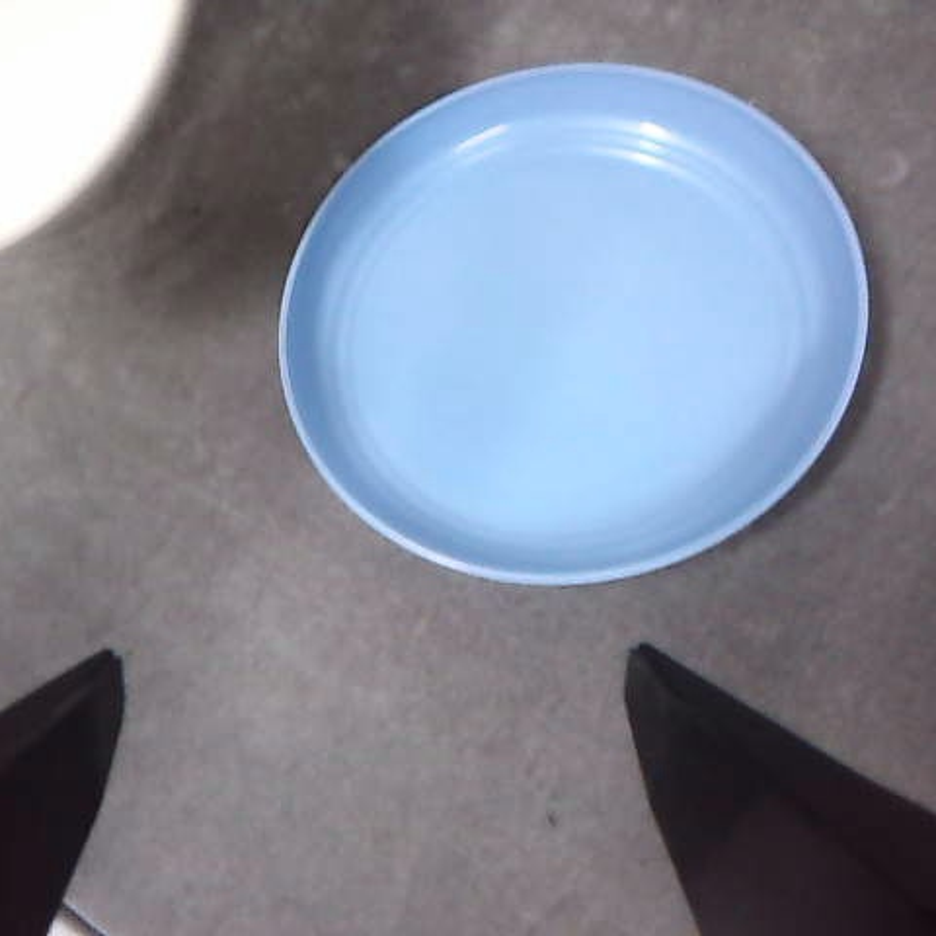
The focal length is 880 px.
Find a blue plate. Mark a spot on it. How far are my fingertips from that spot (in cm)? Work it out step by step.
Where the fingertips would meet: pixel (381, 676), depth ~ 12.3 cm
Blue plate: pixel (578, 322), depth ~ 32.4 cm
Forward = object depth - fingertip depth = 32.4 - 12.3 = 20.1 cm
Right of the fingertips ~ 7.4 cm
Down from the fingertips ~ -8.2 cm
Distance = sqrt(forward**2 + right**2 + down**2) = sqrt(20.1**2 + 7.4**2 + (-8.2)**2) = 22.9 cm
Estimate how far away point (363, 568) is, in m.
0.318
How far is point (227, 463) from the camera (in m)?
0.345
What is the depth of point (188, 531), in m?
0.339
